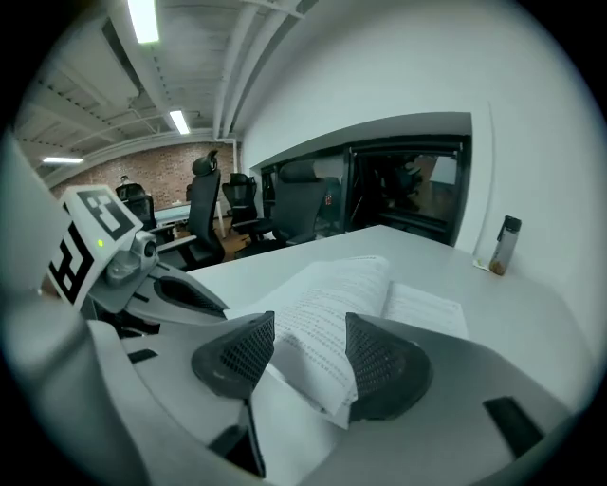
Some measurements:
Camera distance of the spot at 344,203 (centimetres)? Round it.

Approximately 130 centimetres.

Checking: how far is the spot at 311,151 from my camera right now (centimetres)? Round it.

149 centimetres or so.

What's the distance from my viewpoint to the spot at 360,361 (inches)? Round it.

3 inches, roughly.

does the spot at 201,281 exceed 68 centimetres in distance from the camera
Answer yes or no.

no

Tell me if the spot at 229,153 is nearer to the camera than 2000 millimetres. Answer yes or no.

no

